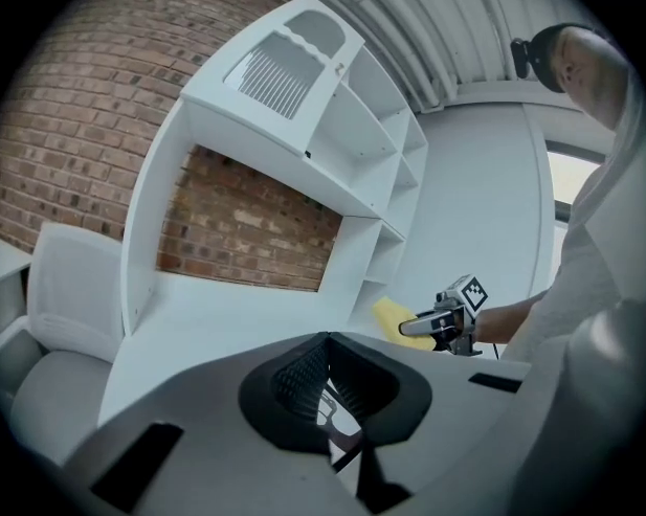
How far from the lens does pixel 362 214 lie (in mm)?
647

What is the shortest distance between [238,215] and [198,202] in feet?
0.50

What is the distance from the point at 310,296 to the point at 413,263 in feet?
2.32

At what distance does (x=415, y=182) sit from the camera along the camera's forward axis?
75.6 centimetres

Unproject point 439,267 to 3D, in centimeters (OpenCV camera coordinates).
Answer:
(72.0, 6.0, 84.8)

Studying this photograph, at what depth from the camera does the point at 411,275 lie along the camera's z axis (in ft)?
3.13

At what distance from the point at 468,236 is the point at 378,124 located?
2.699 feet

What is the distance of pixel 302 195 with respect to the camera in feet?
2.29

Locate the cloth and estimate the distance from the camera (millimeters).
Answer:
[392,317], 284 millimeters

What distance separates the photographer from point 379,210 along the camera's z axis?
59.8cm

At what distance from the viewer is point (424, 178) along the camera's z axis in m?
0.99

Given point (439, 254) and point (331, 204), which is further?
point (439, 254)

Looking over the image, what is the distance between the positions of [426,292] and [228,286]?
105.6 cm

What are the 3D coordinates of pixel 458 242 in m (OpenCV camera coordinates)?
(0.829, -0.095, 0.790)

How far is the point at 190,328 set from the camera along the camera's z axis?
330 mm

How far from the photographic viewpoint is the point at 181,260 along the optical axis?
0.46 m

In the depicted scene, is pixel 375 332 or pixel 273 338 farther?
pixel 375 332

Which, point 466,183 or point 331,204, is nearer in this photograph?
point 331,204
